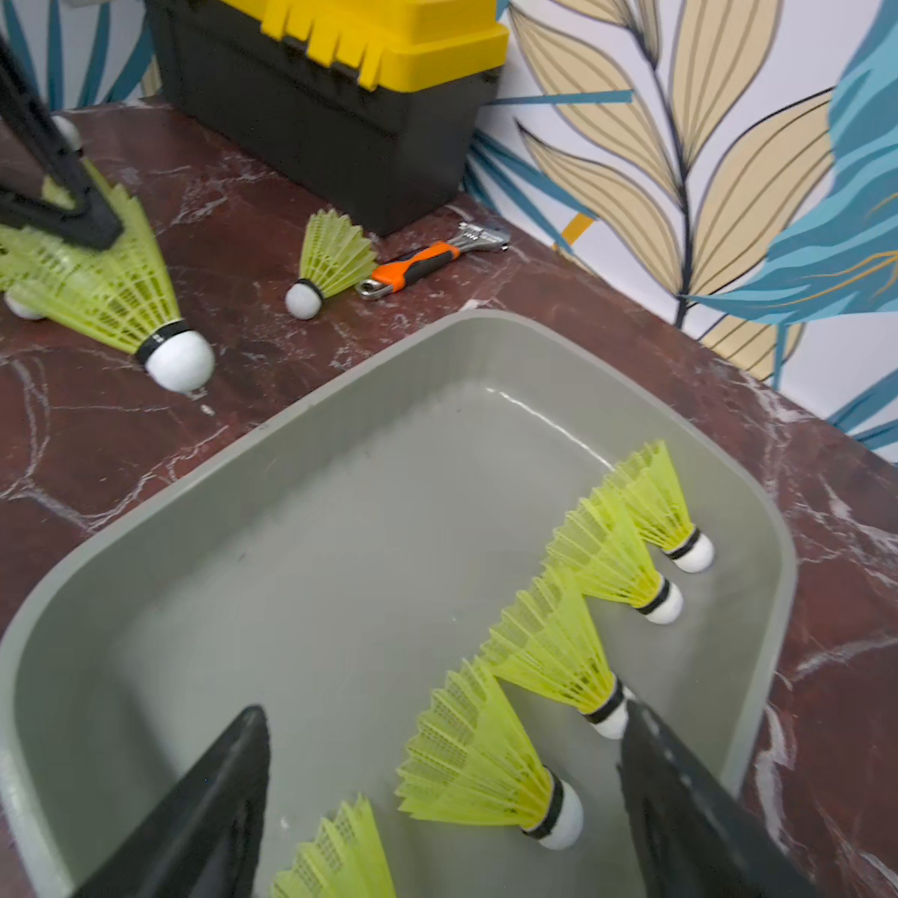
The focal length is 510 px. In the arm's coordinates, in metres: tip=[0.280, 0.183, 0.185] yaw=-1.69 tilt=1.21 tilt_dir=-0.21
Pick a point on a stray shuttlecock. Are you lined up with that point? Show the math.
Stray shuttlecock: at (473, 771)
Going straight down, the gripper lands at: (365, 835)
Error right in the picture ≈ 0.037 m
Error up in the picture ≈ 0.018 m
Picture right, in the arm's axes = (cos(yaw), sin(yaw)) = (cos(-1.69), sin(-1.69)) = (-0.119, -0.993)
Picture up, in the arm's axes = (-sin(yaw), cos(yaw)) = (0.993, -0.119)
Move = error right × picture right + error up × picture up = 0.037 × (-0.119, -0.993) + 0.018 × (0.993, -0.119) = (0.013, -0.039) m
Goal = tip + move = (0.280, 0.183) + (0.013, -0.039) = (0.293, 0.144) m
Length of the move = √(0.013² + (-0.039)²) = 0.041 m
Lined up (within 0.02 m)? 0.041 ≥ 0.02, so no
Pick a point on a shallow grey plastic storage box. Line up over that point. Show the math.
Shallow grey plastic storage box: at (313, 575)
Going straight down, the gripper lands at: (365, 835)
Error right in the picture ≈ -0.040 m
Error up in the picture ≈ 0.113 m
Picture right, in the arm's axes = (cos(yaw), sin(yaw)) = (cos(-1.69), sin(-1.69)) = (-0.119, -0.993)
Picture up, in the arm's axes = (-sin(yaw), cos(yaw)) = (0.993, -0.119)
Move = error right × picture right + error up × picture up = -0.040 × (-0.119, -0.993) + 0.113 × (0.993, -0.119) = (0.117, 0.026) m
Goal = tip + move = (0.280, 0.183) + (0.117, 0.026) = (0.397, 0.209) m
Length of the move = √(0.117² + 0.026²) = 0.120 m
Lined up before the move (within 0.02 m)? 0.120 ≥ 0.02, so no
